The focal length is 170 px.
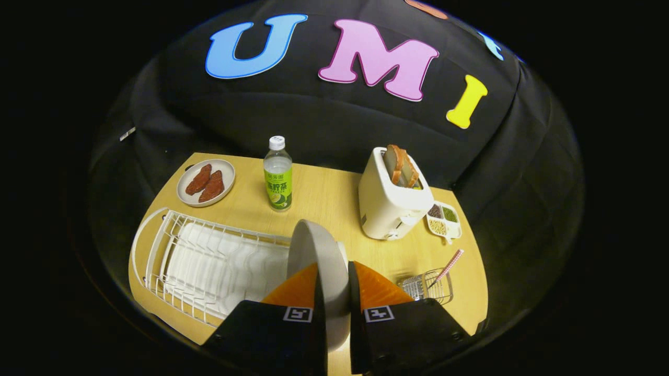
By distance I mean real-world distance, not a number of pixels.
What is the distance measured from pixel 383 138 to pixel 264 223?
1.647ft

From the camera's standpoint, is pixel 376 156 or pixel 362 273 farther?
pixel 376 156

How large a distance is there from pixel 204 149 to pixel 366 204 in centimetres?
67.9

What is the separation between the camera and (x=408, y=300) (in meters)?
0.074

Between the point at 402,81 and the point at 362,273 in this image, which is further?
the point at 402,81

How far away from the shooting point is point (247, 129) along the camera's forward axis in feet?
1.591

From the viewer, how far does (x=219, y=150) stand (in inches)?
21.11

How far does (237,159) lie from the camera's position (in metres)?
0.526

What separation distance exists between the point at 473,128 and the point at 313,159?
0.749m

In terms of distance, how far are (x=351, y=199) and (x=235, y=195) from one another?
333 mm

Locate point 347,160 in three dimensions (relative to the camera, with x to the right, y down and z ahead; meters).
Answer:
(0.036, -0.153, 0.640)

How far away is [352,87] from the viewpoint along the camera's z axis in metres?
0.414

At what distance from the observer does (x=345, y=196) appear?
1.650 ft

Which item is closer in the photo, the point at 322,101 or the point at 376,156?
the point at 376,156

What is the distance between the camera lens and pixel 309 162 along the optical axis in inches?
24.77

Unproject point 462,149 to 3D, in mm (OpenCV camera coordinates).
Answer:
(609, -255, 647)

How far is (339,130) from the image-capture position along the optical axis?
1.748 ft

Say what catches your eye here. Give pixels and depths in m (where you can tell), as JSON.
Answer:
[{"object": "wooden table", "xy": [330, 194], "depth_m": 0.497}, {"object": "white toaster", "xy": [389, 201], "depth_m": 0.311}, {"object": "white wire dish rack", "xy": [209, 260]}, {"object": "small wire basket", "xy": [426, 286]}, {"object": "pale grey plate", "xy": [319, 251]}, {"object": "pink-handled spoon", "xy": [449, 267], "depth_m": 0.260}]
